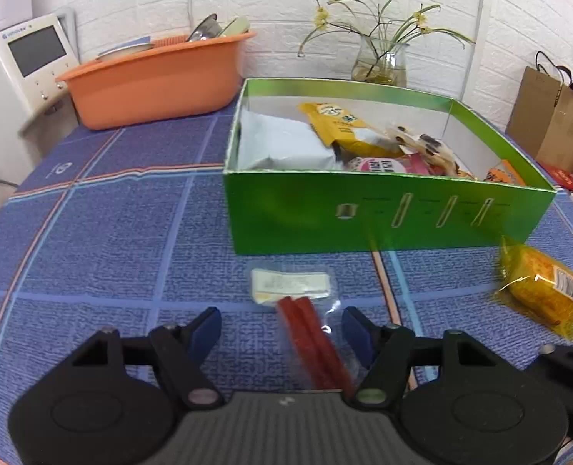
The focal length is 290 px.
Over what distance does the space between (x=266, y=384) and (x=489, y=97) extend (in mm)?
862

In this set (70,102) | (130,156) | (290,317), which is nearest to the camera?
(290,317)

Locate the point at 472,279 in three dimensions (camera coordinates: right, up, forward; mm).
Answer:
(145, -35, 188)

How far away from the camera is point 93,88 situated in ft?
1.02

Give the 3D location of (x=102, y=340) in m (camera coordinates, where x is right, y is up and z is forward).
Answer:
(-0.061, -0.035, 0.076)

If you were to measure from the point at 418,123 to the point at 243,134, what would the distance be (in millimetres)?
252

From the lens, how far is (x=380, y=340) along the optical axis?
0.10 meters

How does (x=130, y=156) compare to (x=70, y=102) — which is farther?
(x=70, y=102)

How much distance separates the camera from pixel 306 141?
9.00 inches

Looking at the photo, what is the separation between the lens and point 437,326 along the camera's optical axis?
0.16 m

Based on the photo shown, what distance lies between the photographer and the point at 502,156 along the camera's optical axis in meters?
0.24

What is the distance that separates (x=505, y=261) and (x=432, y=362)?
16.4cm

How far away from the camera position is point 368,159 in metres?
0.22

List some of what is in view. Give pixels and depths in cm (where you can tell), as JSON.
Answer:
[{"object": "white appliance", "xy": [15, 76]}, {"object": "yellow wrapped snack", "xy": [545, 291]}, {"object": "green box", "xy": [376, 221], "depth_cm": 18.2}, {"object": "orange basin", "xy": [160, 79], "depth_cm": 32.4}, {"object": "brown paper bag", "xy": [549, 118]}]

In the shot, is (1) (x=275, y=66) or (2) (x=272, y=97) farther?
(1) (x=275, y=66)

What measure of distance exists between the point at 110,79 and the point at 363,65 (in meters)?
0.43

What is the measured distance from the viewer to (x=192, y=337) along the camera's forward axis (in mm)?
98

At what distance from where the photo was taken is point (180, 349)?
79mm
